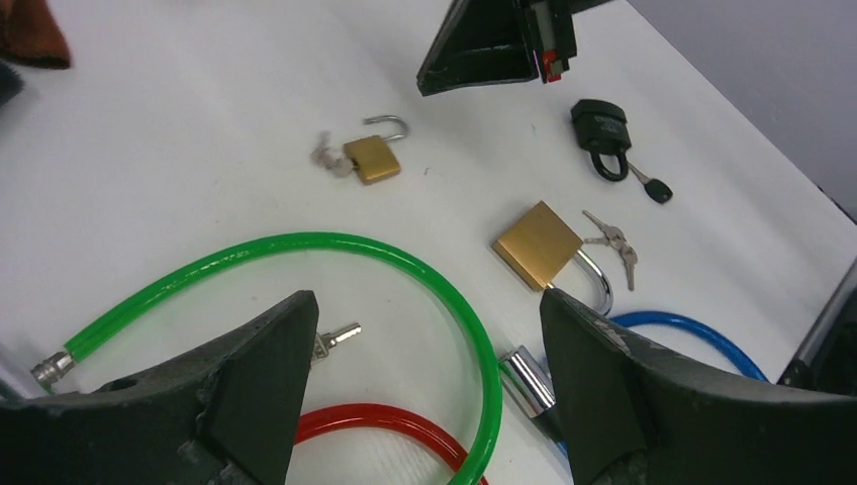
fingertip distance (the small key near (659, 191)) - 37.5 centimetres
